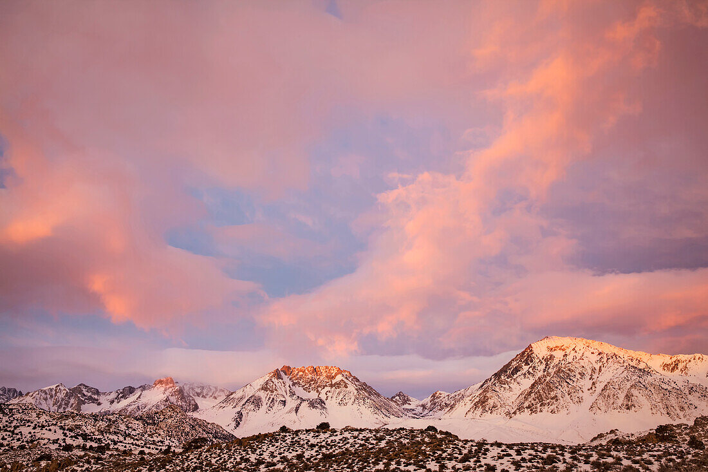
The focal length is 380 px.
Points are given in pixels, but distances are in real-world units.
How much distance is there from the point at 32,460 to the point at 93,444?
31.7 ft

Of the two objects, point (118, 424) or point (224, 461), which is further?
point (118, 424)

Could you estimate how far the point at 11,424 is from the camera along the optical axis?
63.9 meters

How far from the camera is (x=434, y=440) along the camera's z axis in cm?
4384

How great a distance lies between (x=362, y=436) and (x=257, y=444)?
44.0 ft

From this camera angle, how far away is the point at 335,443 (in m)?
46.2

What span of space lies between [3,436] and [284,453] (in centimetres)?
4995

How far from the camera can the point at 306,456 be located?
139ft

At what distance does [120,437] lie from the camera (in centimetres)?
6750

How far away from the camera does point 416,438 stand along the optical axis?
46.0 meters

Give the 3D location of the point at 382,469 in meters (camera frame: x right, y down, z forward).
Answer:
(2.57, 20.95, 33.94)

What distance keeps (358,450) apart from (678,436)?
1428 inches

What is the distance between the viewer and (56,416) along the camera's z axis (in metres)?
70.2

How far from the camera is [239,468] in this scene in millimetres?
40438

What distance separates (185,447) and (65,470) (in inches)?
576

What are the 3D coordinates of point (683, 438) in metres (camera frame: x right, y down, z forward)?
(36.35, 22.27, 41.72)

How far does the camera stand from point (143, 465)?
4869cm

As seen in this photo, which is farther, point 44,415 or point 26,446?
point 44,415

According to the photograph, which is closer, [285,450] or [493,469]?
[493,469]

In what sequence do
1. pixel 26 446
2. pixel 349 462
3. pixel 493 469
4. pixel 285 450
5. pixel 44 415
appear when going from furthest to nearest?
pixel 44 415, pixel 26 446, pixel 285 450, pixel 349 462, pixel 493 469

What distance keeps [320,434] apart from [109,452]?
35.5 m

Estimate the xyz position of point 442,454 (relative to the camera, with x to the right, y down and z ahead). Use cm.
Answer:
(872, 2151, 3731)

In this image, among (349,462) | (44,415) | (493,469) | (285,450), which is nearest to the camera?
(493,469)
